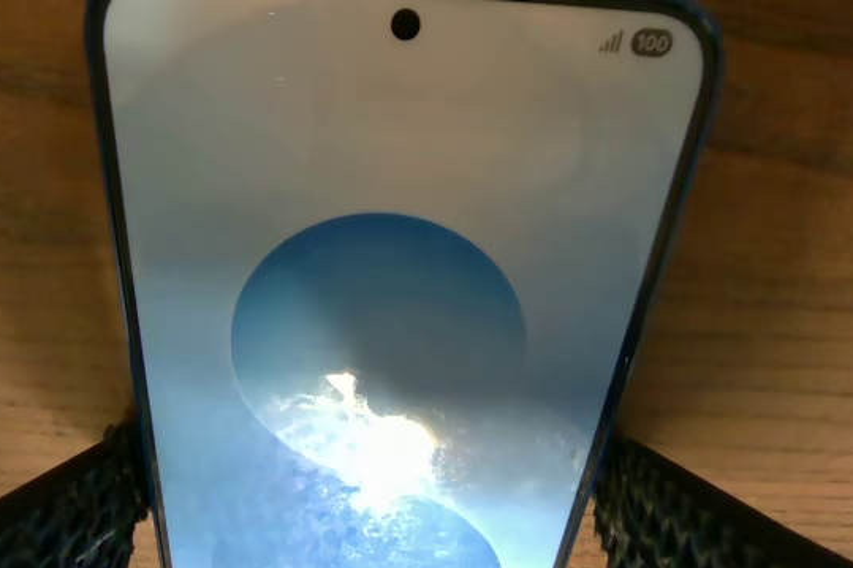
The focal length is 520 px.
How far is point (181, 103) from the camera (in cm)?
6.3
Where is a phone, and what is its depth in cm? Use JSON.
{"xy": [398, 165], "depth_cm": 6.5}
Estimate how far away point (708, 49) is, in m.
0.06
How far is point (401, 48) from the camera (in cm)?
6.0
